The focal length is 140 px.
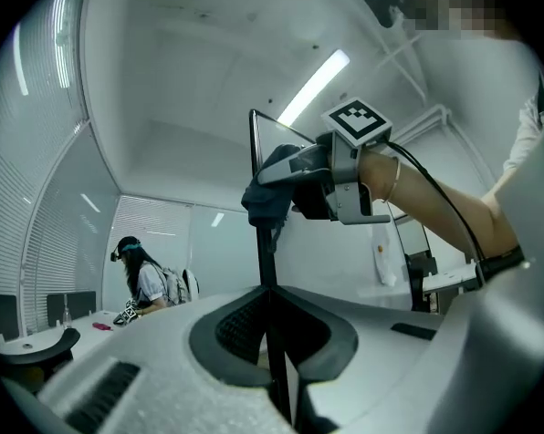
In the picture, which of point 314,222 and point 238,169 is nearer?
point 314,222

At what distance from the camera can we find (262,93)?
1788 millimetres

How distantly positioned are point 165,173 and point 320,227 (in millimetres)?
2565

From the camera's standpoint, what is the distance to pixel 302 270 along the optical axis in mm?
211

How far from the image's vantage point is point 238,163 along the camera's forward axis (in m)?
2.681

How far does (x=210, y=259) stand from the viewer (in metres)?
1.935

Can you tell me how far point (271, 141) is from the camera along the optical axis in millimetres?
320

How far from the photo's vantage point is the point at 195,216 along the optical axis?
2022mm

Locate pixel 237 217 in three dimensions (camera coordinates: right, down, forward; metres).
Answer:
(-0.614, 0.007, 2.423)

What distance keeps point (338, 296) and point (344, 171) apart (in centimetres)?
23.0

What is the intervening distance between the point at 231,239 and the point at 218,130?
208.3 centimetres

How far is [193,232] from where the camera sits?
192.8 centimetres

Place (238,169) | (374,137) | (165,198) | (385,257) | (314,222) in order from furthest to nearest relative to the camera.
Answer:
1. (238,169)
2. (165,198)
3. (385,257)
4. (314,222)
5. (374,137)

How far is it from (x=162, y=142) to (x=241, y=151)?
1557 mm

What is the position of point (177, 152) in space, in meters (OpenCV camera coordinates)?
(-1.671, -1.162, 2.038)

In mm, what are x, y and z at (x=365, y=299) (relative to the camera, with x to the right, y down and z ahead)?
(242, 211, 284)

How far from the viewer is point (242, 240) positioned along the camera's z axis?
7.687 ft

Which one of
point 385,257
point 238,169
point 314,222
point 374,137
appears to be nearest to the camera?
point 374,137

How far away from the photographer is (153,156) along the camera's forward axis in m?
1.799

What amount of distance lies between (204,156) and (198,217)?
1.182 metres

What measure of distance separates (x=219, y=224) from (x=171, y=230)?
2.504 feet

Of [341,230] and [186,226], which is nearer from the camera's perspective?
[341,230]

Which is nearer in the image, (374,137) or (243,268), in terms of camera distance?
(374,137)
